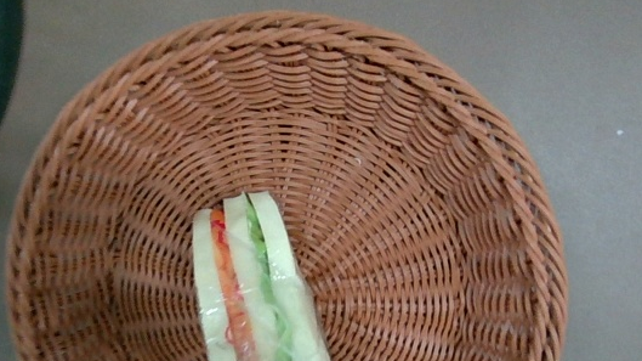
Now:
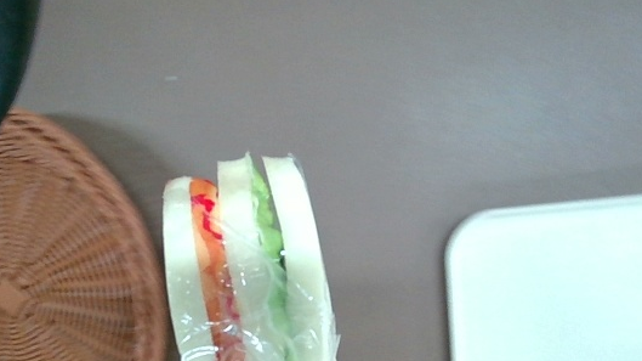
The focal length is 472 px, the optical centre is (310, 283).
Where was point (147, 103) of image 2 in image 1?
[572, 147]
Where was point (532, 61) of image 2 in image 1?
out of view
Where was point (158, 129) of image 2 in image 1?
[568, 183]
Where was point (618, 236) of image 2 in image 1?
out of view
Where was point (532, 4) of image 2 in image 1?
out of view
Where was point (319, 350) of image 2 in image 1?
moved
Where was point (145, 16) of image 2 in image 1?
[633, 41]
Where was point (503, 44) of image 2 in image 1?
out of view
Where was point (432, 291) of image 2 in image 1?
out of view
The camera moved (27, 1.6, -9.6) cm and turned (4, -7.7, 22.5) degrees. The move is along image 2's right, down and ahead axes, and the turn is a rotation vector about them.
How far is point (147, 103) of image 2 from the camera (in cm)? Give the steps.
Match in image 1: (572, 147)
Lens distortion: small
With the camera's turn undone = (572, 147) rotated by (-4, 7.7, -22.5) degrees = (580, 66)
Parallax in x = 580 - 147 = 433 px
Pixels from centre = 580 - 310 = 270 px
Depth = (focal length · move right - pixels from centre · move ahead) / parallax = (472 · 27 - 270 · (-9.6)) / 433 = (12744 - (-2592)) / 433 = 15336 / 433 = 35.4 cm
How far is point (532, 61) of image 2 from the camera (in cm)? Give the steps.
Match in image 1: out of view, so can't triangulate
Estimated depth ≈ 31.4 cm
